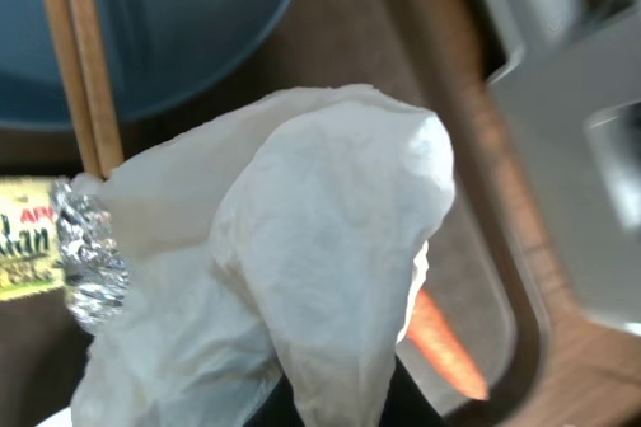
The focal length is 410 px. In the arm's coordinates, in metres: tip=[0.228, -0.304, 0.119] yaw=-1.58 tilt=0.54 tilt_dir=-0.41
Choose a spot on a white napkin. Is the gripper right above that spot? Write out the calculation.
White napkin: pixel (296, 242)
Where the gripper would land: (285, 271)
Offset right in the picture ≈ -0.009 m, ignoring height (the point only appears right of the landing spot because of the viewpoint)
Offset up in the picture ≈ 0.023 m
Picture right, in the arm's axes = (cos(yaw), sin(yaw)) = (cos(-1.58), sin(-1.58)) = (-0.009, -1.000)
Picture up, in the arm's axes = (-sin(yaw), cos(yaw)) = (1.000, -0.009)
Move = offset right × picture right + offset up × picture up = -0.009 × (-0.009, -1.000) + 0.023 × (1.000, -0.009) = (0.023, 0.009) m
New position = tip + move = (0.228, -0.304) + (0.023, 0.009) = (0.251, -0.295) m
Distance to move = √(0.023² + 0.009²) = 0.025 m
Lined up (within 0.02 m)? 0.025 ≥ 0.02, so no
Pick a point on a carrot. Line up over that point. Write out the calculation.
Carrot: pixel (430, 333)
Where the gripper would land: (285, 271)
Offset right in the picture ≈ 0.070 m
Offset up in the picture ≈ -0.029 m
Picture right, in the arm's axes = (cos(yaw), sin(yaw)) = (cos(-1.58), sin(-1.58)) = (-0.009, -1.000)
Picture up, in the arm's axes = (-sin(yaw), cos(yaw)) = (1.000, -0.009)
Move = offset right × picture right + offset up × picture up = 0.070 × (-0.009, -1.000) + (-0.029) × (1.000, -0.009) = (-0.030, -0.070) m
New position = tip + move = (0.228, -0.304) + (-0.030, -0.070) = (0.198, -0.374) m
Distance to move = √((-0.030)² + (-0.070)²) = 0.076 m
Already lined up (within 0.02 m)? 0.076 ≥ 0.02, so no
